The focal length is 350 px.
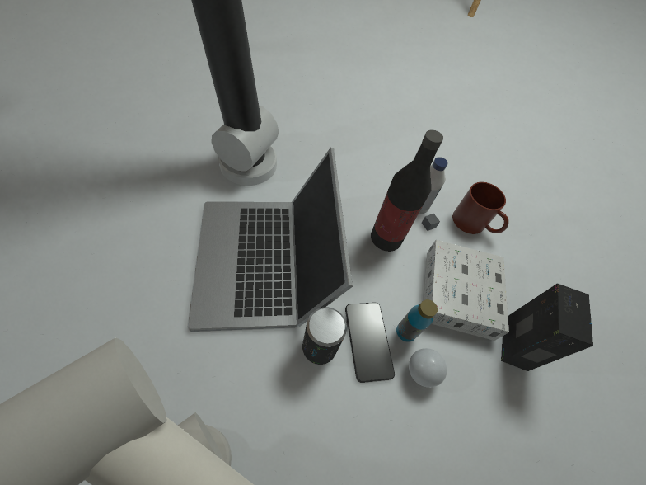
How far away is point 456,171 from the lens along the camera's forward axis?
969 mm

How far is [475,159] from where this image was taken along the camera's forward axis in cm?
100.6

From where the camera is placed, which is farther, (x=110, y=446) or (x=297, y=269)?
(x=297, y=269)

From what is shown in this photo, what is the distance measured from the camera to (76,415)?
0.741 feet

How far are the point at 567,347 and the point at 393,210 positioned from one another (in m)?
0.369

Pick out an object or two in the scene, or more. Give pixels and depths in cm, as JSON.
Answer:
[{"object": "ball", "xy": [428, 368], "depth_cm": 60.1}, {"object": "box", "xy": [467, 289], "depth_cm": 70.4}, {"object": "laptop", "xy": [271, 258], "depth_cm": 74.1}, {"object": "bottle", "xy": [416, 321], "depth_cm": 61.3}]

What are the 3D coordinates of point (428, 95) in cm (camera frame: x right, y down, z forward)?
(34.9, -48.9, 115.5)

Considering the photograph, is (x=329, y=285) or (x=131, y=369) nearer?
(x=131, y=369)

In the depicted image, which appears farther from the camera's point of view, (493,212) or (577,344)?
(493,212)

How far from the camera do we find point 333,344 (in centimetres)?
54.8

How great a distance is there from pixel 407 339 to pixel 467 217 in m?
0.337

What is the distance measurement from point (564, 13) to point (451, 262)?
5.510 ft

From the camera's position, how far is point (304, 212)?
0.748 meters

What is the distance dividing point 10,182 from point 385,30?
1319 mm

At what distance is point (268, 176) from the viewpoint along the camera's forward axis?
86.2 centimetres

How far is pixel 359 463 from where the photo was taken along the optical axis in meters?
0.568

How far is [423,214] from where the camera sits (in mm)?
871

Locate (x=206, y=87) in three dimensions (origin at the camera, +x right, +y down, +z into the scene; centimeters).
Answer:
(-35.4, -46.9, 105.1)
